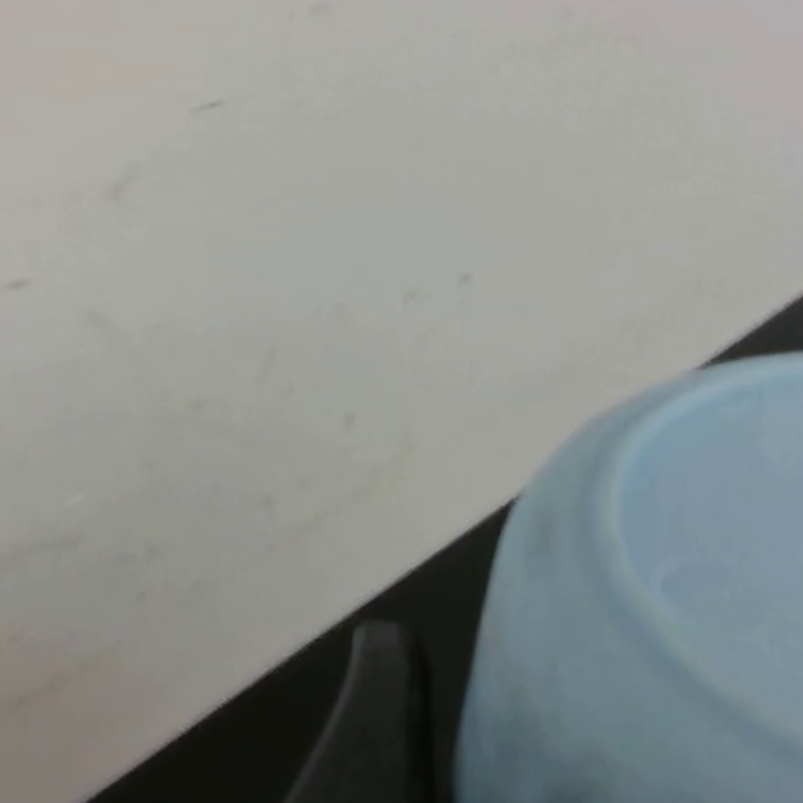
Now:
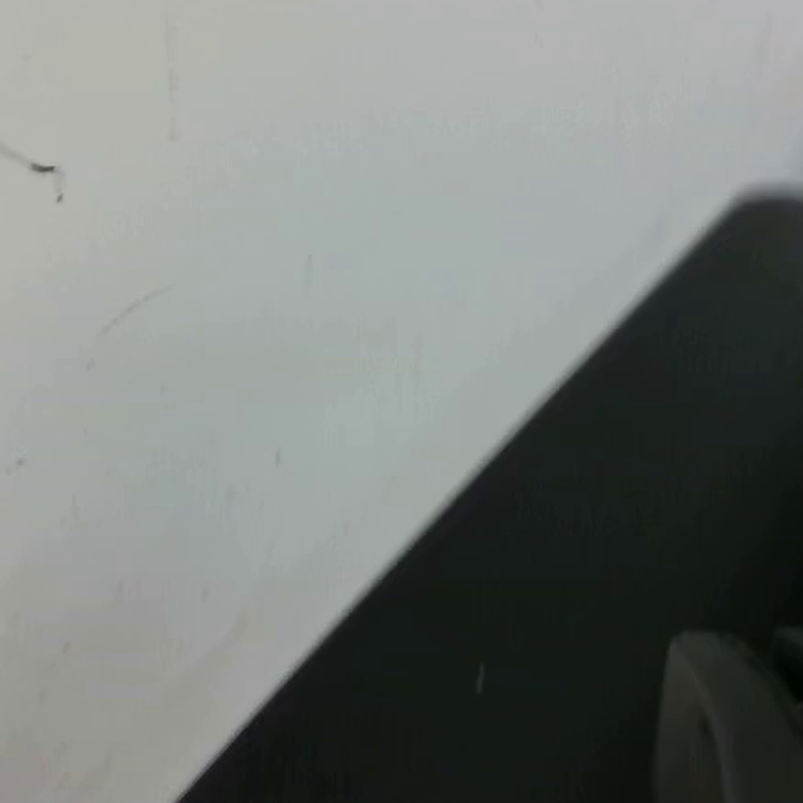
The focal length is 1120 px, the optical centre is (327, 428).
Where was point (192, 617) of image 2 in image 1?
[352, 451]
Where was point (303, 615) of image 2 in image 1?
[451, 513]
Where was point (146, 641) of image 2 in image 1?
[300, 456]
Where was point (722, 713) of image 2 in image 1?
on the gripper
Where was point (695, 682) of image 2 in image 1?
on the gripper
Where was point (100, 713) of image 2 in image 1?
[229, 526]
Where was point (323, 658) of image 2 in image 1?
[459, 573]
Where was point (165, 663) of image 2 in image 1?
[308, 497]
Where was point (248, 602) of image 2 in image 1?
[406, 465]
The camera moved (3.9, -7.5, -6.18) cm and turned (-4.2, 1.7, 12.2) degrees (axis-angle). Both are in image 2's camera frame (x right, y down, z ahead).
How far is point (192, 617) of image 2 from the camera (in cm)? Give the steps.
Same point in image 1: (352, 451)
Lens distortion: small
With the camera's turn undone = (352, 451) rotated by (4.2, -1.7, -12.2) degrees = (315, 367)
Disparity in y = 367 - 617 = -250 px
Pixels from centre = 367 - 428 = -61 px
Depth = (focal length × move down - pixels from centre × move ahead) / disparity = (1120 × (-7.5) - (-61) × (-6.18)) / (-250) = (-8400 - 376.98) / (-250) = -8776.98 / (-250) = 35.1 cm
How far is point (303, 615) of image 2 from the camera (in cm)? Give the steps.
Same point in image 1: (451, 513)
Lens distortion: small
With the camera's turn undone = (451, 513) rotated by (4.2, -1.7, -12.2) degrees = (424, 407)
Disparity in y = 407 - 615 = -208 px
Pixels from centre = 407 - 428 = -21 px
Depth = (focal length × move down - pixels from centre × move ahead) / disparity = (1120 × (-7.5) - (-21) × (-6.18)) / (-208) = (-8400 - 129.78) / (-208) = -8529.78 / (-208) = 41.0 cm
